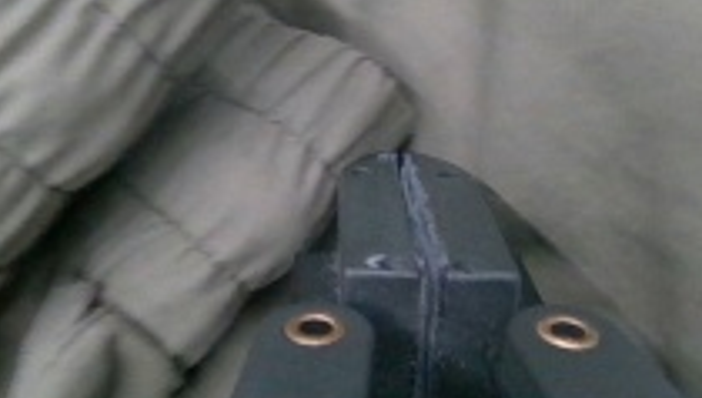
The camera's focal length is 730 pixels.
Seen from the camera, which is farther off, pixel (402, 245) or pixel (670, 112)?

That would be pixel (670, 112).

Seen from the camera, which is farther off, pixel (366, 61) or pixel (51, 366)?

That would be pixel (366, 61).

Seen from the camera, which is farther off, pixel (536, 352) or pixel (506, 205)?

That would be pixel (506, 205).

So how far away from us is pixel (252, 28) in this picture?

That's 13.7 cm.

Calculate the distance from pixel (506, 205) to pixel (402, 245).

Somewhere around 4.7 cm.

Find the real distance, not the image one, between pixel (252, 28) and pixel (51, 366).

The distance is about 7.0 cm.

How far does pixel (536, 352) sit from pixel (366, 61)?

About 7.0 cm.

